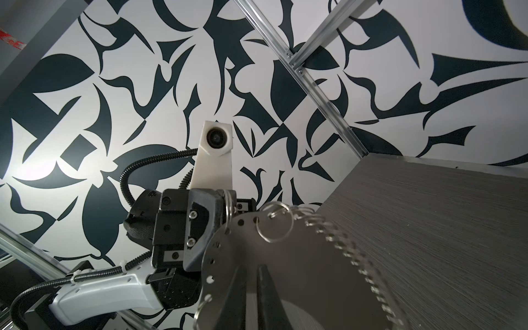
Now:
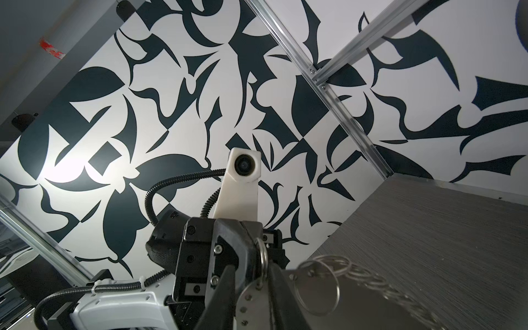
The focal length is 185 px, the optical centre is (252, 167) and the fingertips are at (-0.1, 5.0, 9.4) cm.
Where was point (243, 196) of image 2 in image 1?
[217, 169]
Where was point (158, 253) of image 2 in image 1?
[136, 228]
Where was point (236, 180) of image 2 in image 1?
[210, 153]
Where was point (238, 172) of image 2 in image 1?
[211, 146]
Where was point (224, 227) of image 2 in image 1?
[197, 192]
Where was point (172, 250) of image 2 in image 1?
[150, 226]
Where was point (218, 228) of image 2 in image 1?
[192, 195]
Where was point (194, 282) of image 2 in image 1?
[172, 250]
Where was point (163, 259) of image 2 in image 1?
[141, 233]
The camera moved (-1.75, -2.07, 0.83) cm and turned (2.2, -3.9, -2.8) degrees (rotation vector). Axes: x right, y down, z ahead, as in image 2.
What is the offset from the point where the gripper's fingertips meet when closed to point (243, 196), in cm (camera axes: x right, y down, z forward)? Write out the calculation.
Same point in image 1: (217, 169)
Lens distortion: small
Corrected for the turn = (217, 169) rotated by (-2.2, 3.9, 2.8) degrees = (230, 175)
Disparity in y = 175 - 196 = -21 px
Pixels from centre = 175 - 167 = 8 px
Depth = (focal length × move down - pixels from centre × move ahead) / disparity = (185 × (-2.07) - 8 × 0.83) / (-21) = (-382.95 - 6.64) / (-21) = -389.59 / (-21) = 18.6 cm
Right of the camera = (x - centre x) × depth / focal length = (243 - 252) × 18.6 / 185 = -0.9 cm
Down from the camera = (y - centre y) × depth / focal length = (196 - 167) × 18.6 / 185 = 2.9 cm
From the fingertips = (right, down, depth) - fingertips = (-0.9, 2.9, 18.6) - (-0.1, 5.0, 9.4) = (-0.8, -2.1, 9.2) cm
Between the fingers? no
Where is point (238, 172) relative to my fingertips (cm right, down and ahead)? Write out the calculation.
Same point in image 1: (211, 146)
Lens distortion: small
Corrected for the turn = (211, 146) rotated by (-2.2, 3.9, 2.8) degrees = (225, 152)
Disparity in y = 152 - 172 = -20 px
Pixels from centre = 152 - 167 = -15 px
Depth = (focal length × move down - pixels from centre × move ahead) / disparity = (185 × (-2.07) - (-15) × 0.83) / (-20) = (-382.95 - (-12.45)) / (-20) = -370.5 / (-20) = 18.5 cm
Right of the camera = (x - centre x) × depth / focal length = (238 - 252) × 18.5 / 185 = -1.4 cm
Down from the camera = (y - centre y) × depth / focal length = (172 - 167) × 18.5 / 185 = 0.5 cm
From the fingertips = (right, down, depth) - fingertips = (-1.4, 0.5, 18.5) - (-0.1, 5.0, 9.4) = (-1.3, -4.5, 9.1) cm
Between the fingers? no
